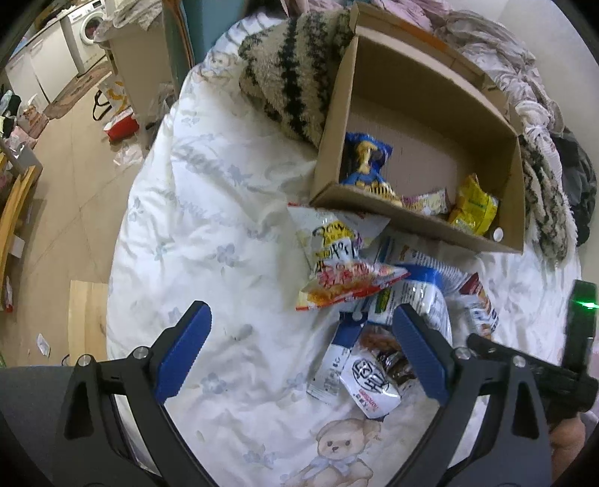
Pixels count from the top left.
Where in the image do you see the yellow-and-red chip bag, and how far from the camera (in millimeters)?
<337, 262>, 178 mm
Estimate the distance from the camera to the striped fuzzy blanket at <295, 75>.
229 mm
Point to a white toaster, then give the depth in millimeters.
I can't see the white toaster here.
